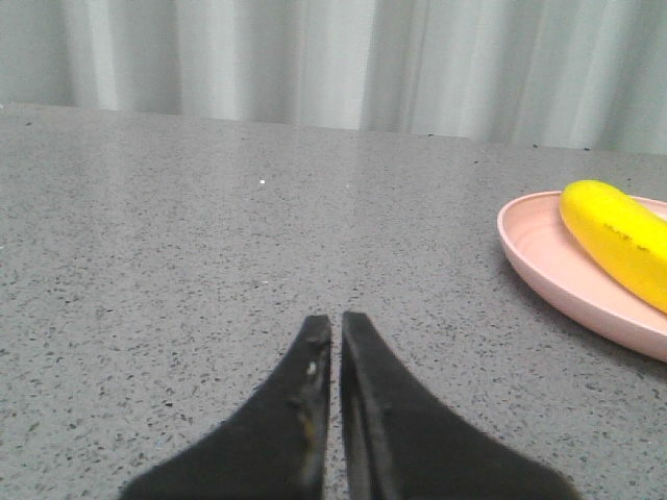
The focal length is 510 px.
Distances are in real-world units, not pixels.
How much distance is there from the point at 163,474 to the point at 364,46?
0.56 metres

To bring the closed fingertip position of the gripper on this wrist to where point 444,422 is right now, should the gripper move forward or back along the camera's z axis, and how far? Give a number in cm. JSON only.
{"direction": "back", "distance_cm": 4.7}

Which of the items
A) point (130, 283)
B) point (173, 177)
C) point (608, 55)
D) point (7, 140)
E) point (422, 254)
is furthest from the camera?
point (608, 55)

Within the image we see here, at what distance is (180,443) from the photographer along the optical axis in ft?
0.61

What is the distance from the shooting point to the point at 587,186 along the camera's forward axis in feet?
1.15

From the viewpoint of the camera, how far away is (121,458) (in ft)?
0.58

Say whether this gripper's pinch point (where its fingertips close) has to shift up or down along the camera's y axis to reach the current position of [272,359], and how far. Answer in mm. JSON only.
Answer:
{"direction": "down", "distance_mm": 26}

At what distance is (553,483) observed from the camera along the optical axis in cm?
5.2

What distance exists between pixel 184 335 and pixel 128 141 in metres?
0.34

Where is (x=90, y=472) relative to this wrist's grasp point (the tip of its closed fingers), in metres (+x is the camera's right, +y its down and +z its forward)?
(-0.081, 0.048, 0.057)

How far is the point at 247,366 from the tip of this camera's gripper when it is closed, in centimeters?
11.9

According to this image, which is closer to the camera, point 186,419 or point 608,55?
point 186,419

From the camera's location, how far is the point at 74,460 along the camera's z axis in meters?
0.18

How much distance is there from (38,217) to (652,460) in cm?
36.3

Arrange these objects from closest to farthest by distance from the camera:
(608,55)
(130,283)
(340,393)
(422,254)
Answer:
(340,393) < (130,283) < (422,254) < (608,55)

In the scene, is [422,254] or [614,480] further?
[422,254]

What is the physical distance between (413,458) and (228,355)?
18.4 centimetres

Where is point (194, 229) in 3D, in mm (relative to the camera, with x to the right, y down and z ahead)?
(-94, 1, 346)

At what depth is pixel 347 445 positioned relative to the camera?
9.8cm

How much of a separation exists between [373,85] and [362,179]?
183 millimetres

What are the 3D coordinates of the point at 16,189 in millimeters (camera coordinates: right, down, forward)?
(-236, -30, 385)

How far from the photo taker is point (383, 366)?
3.41 inches

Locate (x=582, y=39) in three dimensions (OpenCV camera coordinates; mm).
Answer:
(276, -211, 577)

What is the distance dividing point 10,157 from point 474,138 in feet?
1.59

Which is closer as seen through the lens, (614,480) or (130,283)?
(614,480)

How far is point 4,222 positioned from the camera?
13.16 inches

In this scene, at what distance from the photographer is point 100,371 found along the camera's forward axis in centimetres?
21.7
